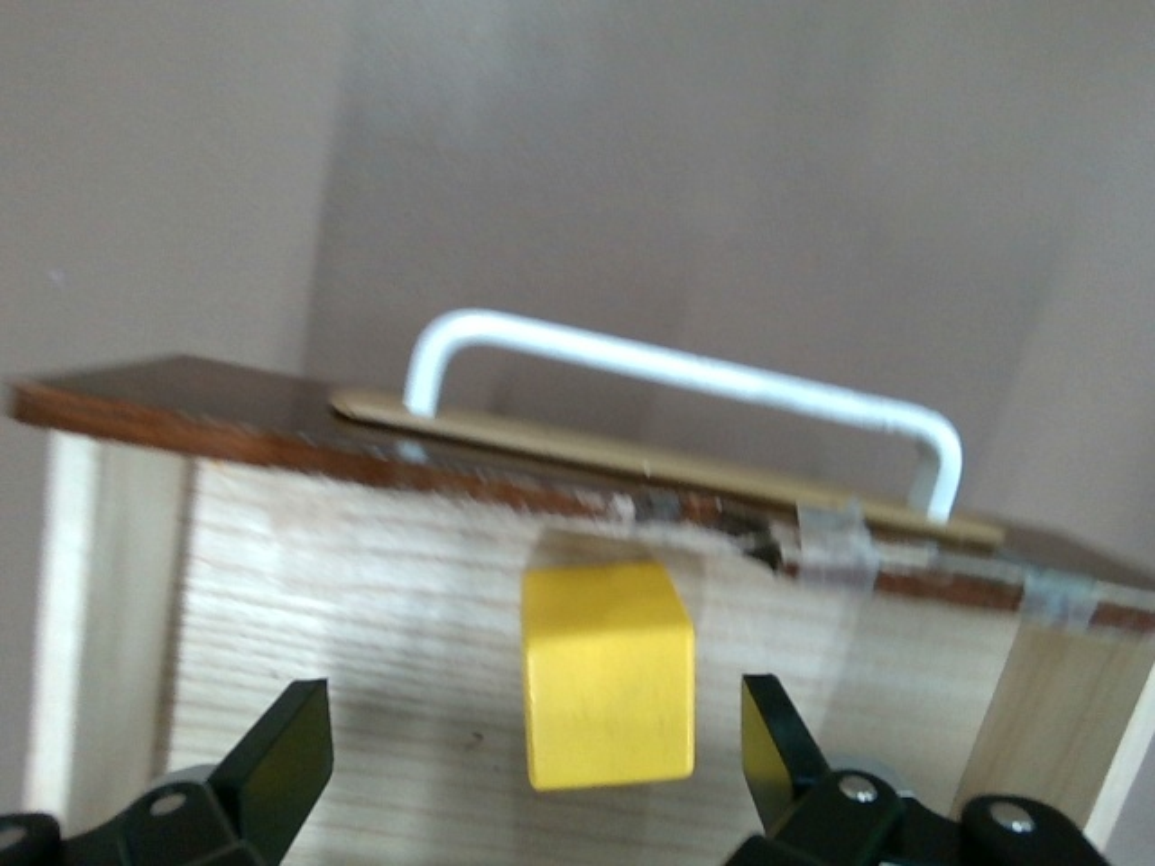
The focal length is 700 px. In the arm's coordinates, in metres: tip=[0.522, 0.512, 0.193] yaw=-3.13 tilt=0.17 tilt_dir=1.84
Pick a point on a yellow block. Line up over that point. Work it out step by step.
Yellow block: at (607, 630)
Going straight down, the gripper lands at: (538, 545)
Gap right in the picture ≈ 0.019 m
Gap up in the picture ≈ -0.004 m
Picture right, in the arm's axes = (cos(yaw), sin(yaw)) = (cos(-3.13), sin(-3.13)) = (-1.000, -0.012)
Picture up, in the arm's axes = (-sin(yaw), cos(yaw)) = (0.012, -1.000)
Move = gap right × picture right + gap up × picture up = 0.019 × (-1.000, -0.012) + (-0.004) × (0.012, -1.000) = (-0.019, 0.004) m
Target = tip + move = (0.522, 0.512) + (-0.019, 0.004) = (0.503, 0.516) m
Distance to move = √((-0.019)² + 0.004²) = 0.019 m
Lined up to begin with (within 0.02 m)? 0.019 < 0.02, so yes
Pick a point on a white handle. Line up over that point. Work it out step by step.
White handle: at (459, 329)
Going straight down, the gripper lands at: (538, 545)
Gap right in the picture ≈ -0.019 m
Gap up in the picture ≈ 0.078 m
Picture right, in the arm's axes = (cos(yaw), sin(yaw)) = (cos(-3.13), sin(-3.13)) = (-1.000, -0.012)
Picture up, in the arm's axes = (-sin(yaw), cos(yaw)) = (0.012, -1.000)
Move = gap right × picture right + gap up × picture up = -0.019 × (-1.000, -0.012) + 0.078 × (0.012, -1.000) = (0.020, -0.078) m
Target = tip + move = (0.522, 0.512) + (0.020, -0.078) = (0.542, 0.434) m
Distance to move = √(0.020² + (-0.078)²) = 0.081 m
Lined up to begin with (within 0.02 m)? 0.081 ≥ 0.02, so no
